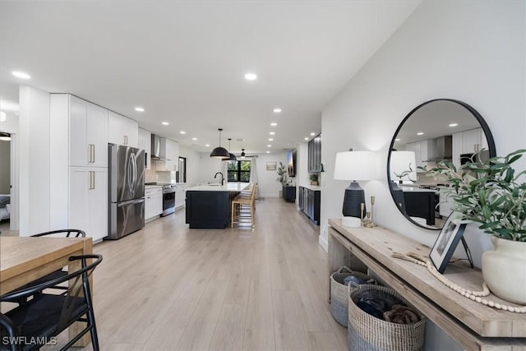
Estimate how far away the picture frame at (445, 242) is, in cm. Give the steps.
Endpoints: (461, 215), (434, 267)
Real size: about 27.3 cm
Size in the image = sqrt((461 - 434)^2 + (267 - 215)^2) = 59 px
Focal length: about 220 px
Distance = focal length * real size / size in the image = 220 * 27.3 / 59 = 101.8 cm
